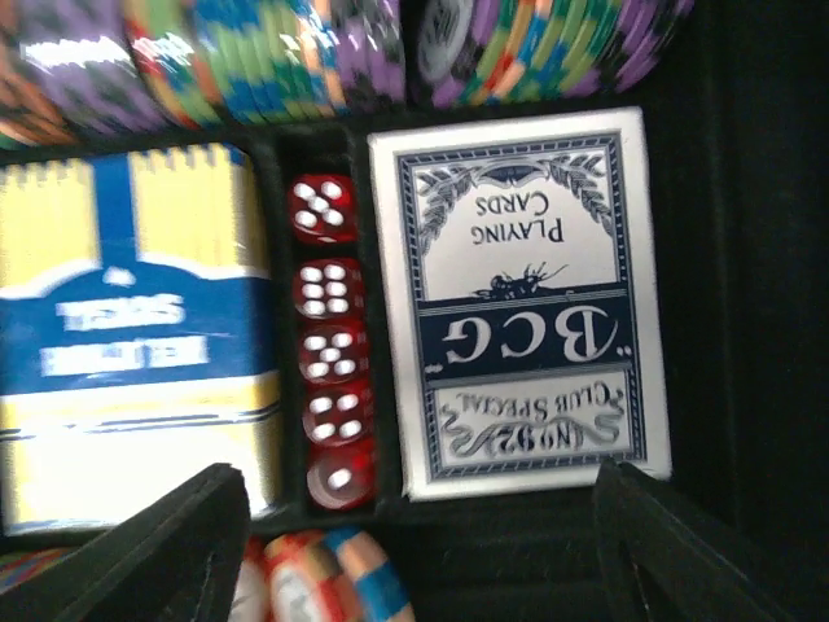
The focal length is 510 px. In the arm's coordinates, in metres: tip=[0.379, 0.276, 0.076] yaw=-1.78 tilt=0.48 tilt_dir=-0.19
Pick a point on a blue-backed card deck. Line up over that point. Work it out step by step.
Blue-backed card deck: pixel (516, 233)
Going straight down, the gripper lands at: (421, 458)
Error right in the picture ≈ 0.021 m
Error up in the picture ≈ 0.054 m
Picture right, in the arm's axes = (cos(yaw), sin(yaw)) = (cos(-1.78), sin(-1.78)) = (-0.208, -0.978)
Picture up, in the arm's axes = (-sin(yaw), cos(yaw)) = (0.978, -0.208)
Move = error right · picture right + error up · picture up = 0.021 · (-0.208, -0.978) + 0.054 · (0.978, -0.208) = (0.048, -0.032) m
Goal = tip + move = (0.379, 0.276) + (0.048, -0.032) = (0.427, 0.244) m
Length of the move = √(0.048² + (-0.032)²) = 0.058 m
Already lined up (within 0.02 m)? 0.058 ≥ 0.02, so no
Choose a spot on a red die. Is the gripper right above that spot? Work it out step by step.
Red die: pixel (320, 200)
Going straight down, the gripper lands at: (421, 458)
Error right in the picture ≈ -0.026 m
Error up in the picture ≈ 0.064 m
Picture right, in the arm's axes = (cos(yaw), sin(yaw)) = (cos(-1.78), sin(-1.78)) = (-0.208, -0.978)
Picture up, in the arm's axes = (-sin(yaw), cos(yaw)) = (0.978, -0.208)
Move = error right · picture right + error up · picture up = -0.026 · (-0.208, -0.978) + 0.064 · (0.978, -0.208) = (0.068, 0.012) m
Goal = tip + move = (0.379, 0.276) + (0.068, 0.012) = (0.447, 0.288) m
Length of the move = √(0.068² + 0.012²) = 0.069 m
Lined up (within 0.02 m)? 0.069 ≥ 0.02, so no
